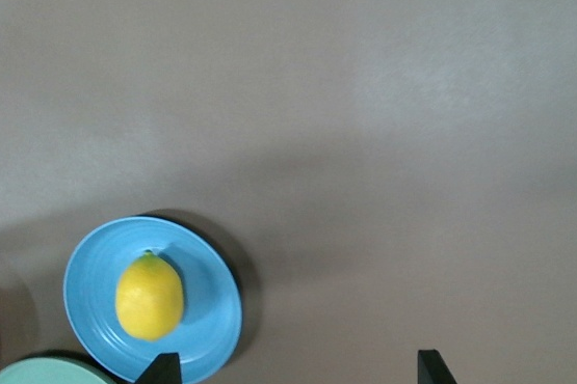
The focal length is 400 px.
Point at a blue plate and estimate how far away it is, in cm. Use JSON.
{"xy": [205, 338], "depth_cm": 44.5}
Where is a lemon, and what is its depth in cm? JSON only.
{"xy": [150, 291], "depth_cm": 38.5}
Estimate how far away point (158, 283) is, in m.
0.390
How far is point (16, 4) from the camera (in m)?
0.398
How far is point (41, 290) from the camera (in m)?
0.466
